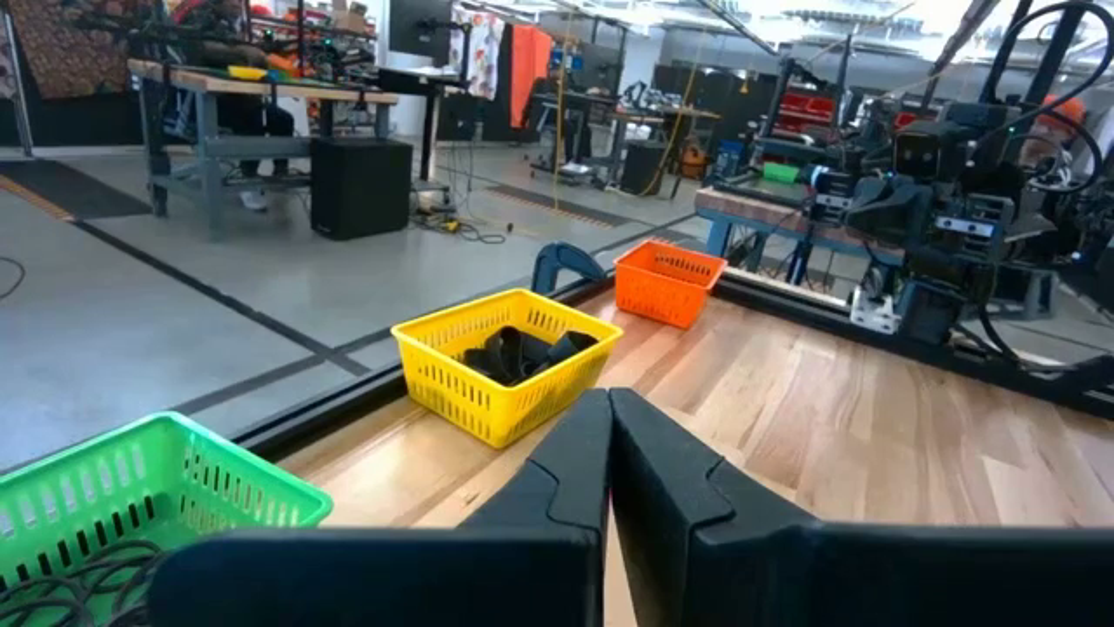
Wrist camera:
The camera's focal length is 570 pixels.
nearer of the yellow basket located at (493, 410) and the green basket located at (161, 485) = The green basket.
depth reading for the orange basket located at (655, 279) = 627mm.
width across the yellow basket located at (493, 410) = 166mm.
